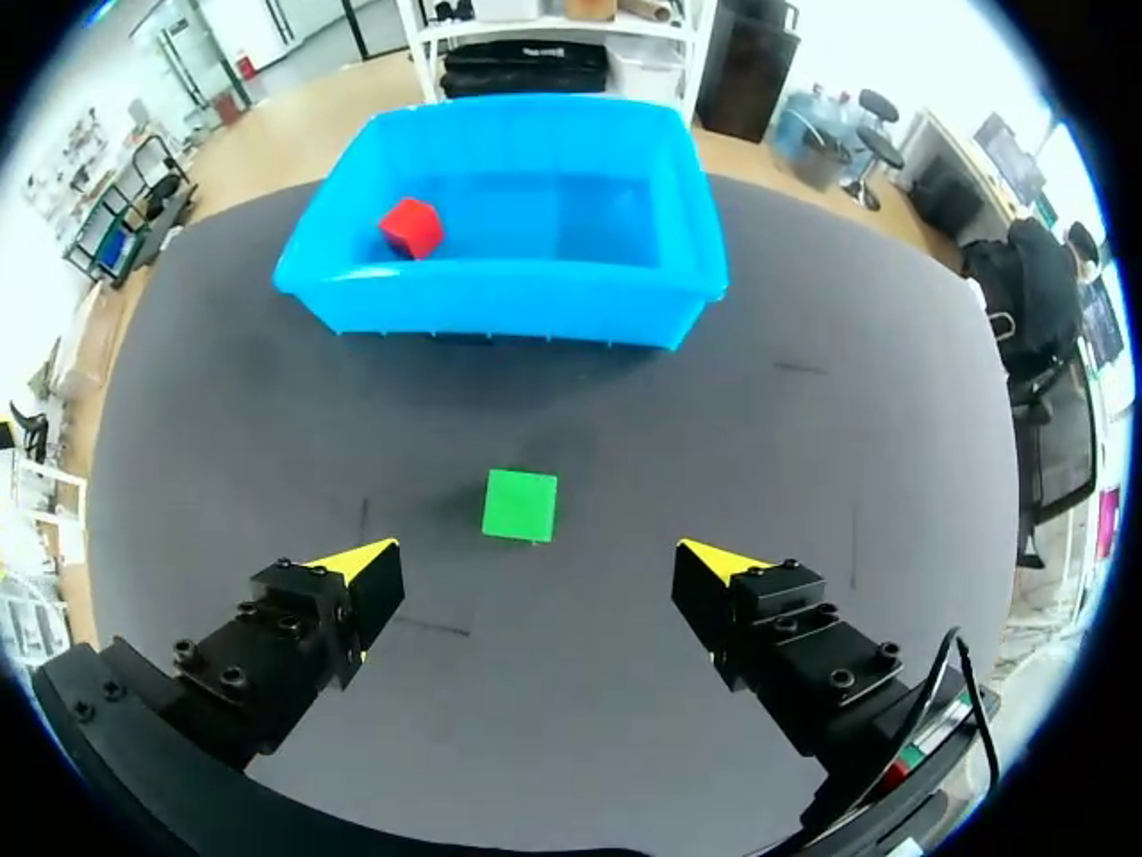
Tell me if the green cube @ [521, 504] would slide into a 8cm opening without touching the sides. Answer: yes
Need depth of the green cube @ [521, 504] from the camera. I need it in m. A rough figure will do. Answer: About 0.16m.
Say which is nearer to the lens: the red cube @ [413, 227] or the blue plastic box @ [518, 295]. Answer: Looks like the blue plastic box.
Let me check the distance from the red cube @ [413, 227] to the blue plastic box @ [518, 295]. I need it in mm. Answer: ~103mm
